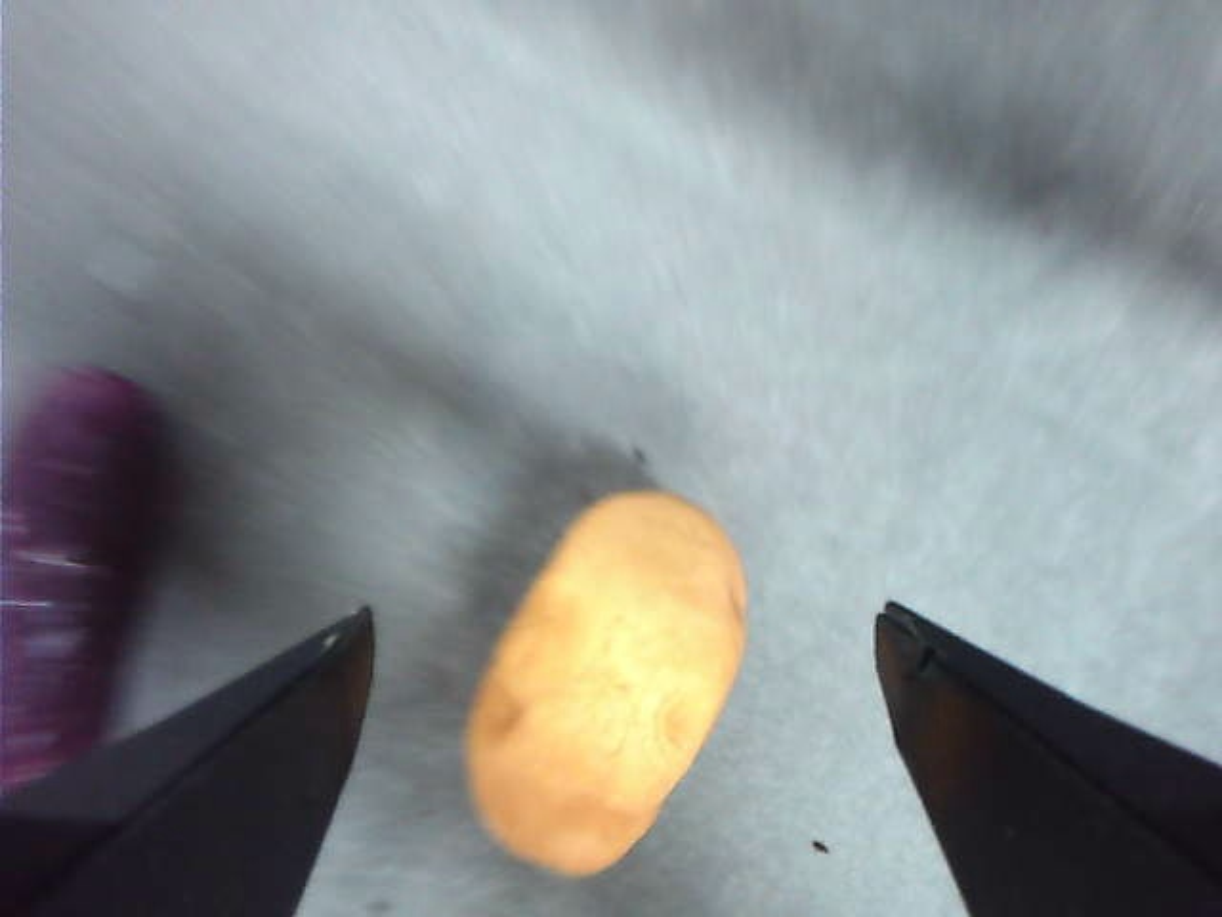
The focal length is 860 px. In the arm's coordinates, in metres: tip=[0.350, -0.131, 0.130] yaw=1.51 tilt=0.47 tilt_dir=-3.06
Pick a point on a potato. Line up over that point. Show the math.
Potato: pixel (608, 677)
Where the gripper would land: (646, 609)
Error right in the picture ≈ -0.009 m
Error up in the picture ≈ -0.015 m
Picture right, in the arm's axes = (cos(yaw), sin(yaw)) = (cos(1.51), sin(1.51)) = (0.061, 0.998)
Picture up, in the arm's axes = (-sin(yaw), cos(yaw)) = (-0.998, 0.061)
Move = error right × picture right + error up × picture up = -0.009 × (0.061, 0.998) + (-0.015) × (-0.998, 0.061) = (0.014, -0.010) m
Target = tip + move = (0.350, -0.131) + (0.014, -0.010) = (0.364, -0.141) m
Distance to move = √(0.014² + (-0.010)²) = 0.017 m
Lined up to begin with (within 0.02 m)? 0.017 < 0.02, so yes
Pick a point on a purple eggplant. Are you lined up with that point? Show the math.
Purple eggplant: pixel (67, 553)
Where the gripper would land: (646, 609)
Error right in the picture ≈ -0.151 m
Error up in the picture ≈ 0.014 m
Picture right, in the arm's axes = (cos(yaw), sin(yaw)) = (cos(1.51), sin(1.51)) = (0.061, 0.998)
Picture up, in the arm's axes = (-sin(yaw), cos(yaw)) = (-0.998, 0.061)
Move = error right × picture right + error up × picture up = -0.151 × (0.061, 0.998) + 0.014 × (-0.998, 0.061) = (-0.023, -0.150) m
Target = tip + move = (0.350, -0.131) + (-0.023, -0.150) = (0.327, -0.281) m
Distance to move = √((-0.023)² + (-0.150)²) = 0.152 m
Lined up (within 0.02 m)? 0.152 ≥ 0.02, so no
